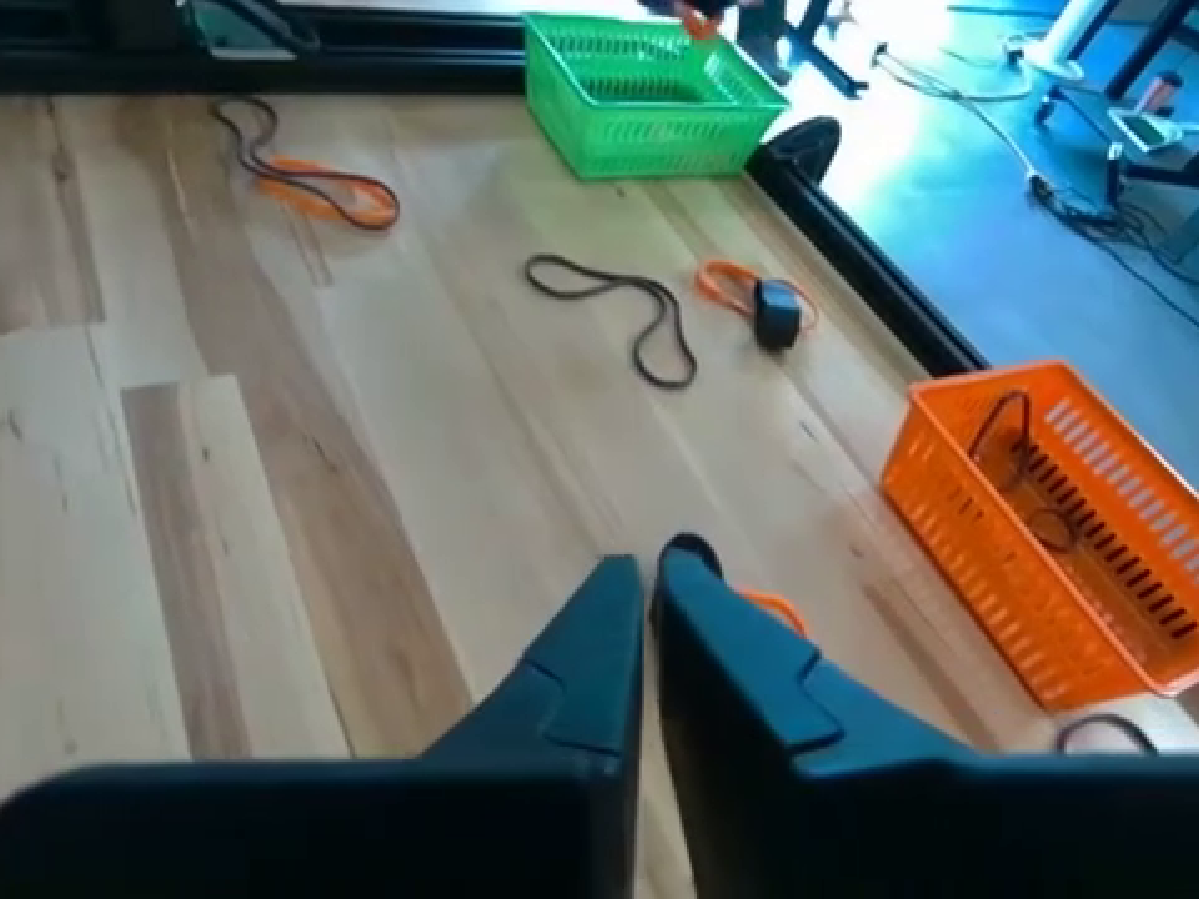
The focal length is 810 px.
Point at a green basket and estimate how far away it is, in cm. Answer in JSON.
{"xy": [695, 113], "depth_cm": 49.1}
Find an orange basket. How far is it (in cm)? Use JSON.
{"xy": [1122, 598], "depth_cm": 38.2}
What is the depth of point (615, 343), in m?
0.414
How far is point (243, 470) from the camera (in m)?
0.313
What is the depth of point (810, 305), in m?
0.478
